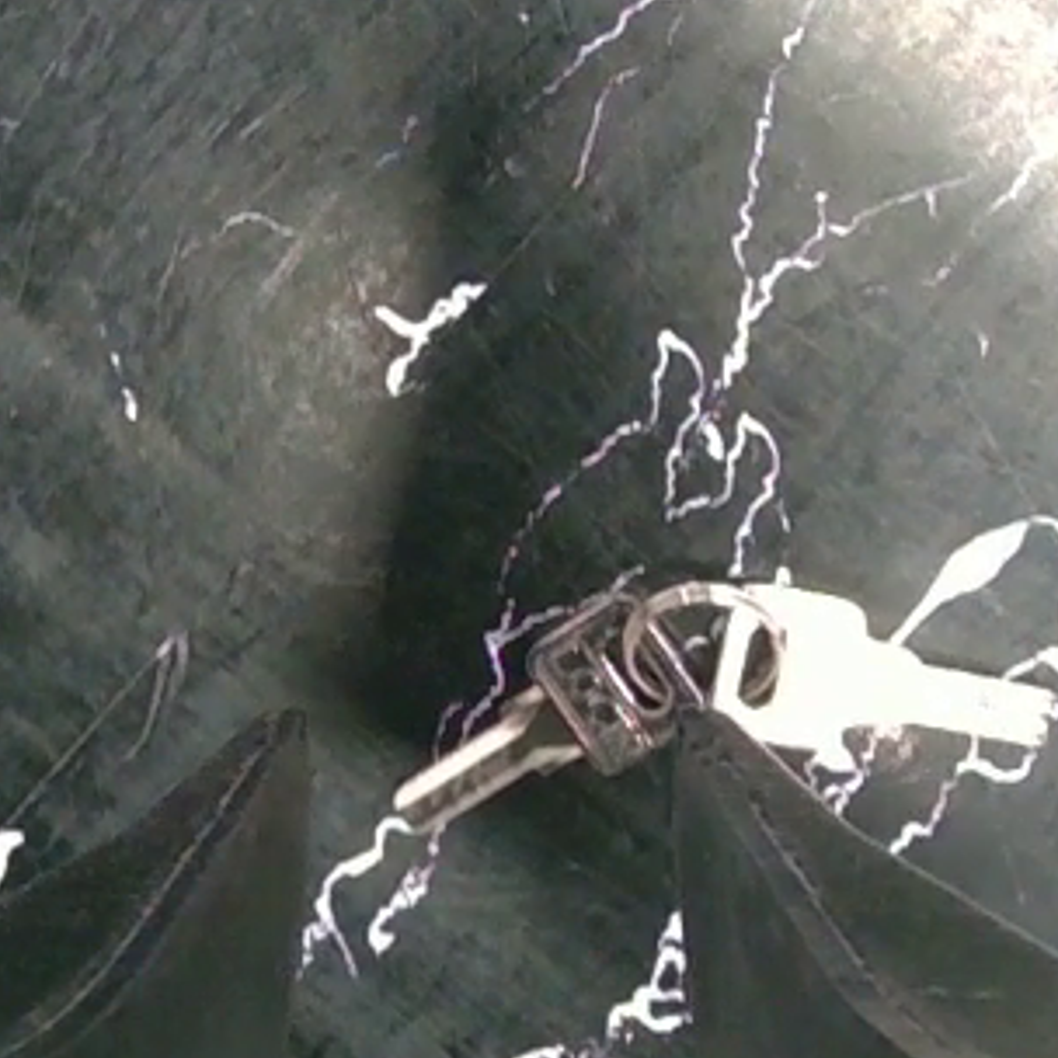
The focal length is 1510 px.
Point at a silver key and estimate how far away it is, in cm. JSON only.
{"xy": [847, 680], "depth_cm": 18.0}
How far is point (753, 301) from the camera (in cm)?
16.7
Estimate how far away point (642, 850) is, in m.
0.190
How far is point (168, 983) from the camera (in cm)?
8.8
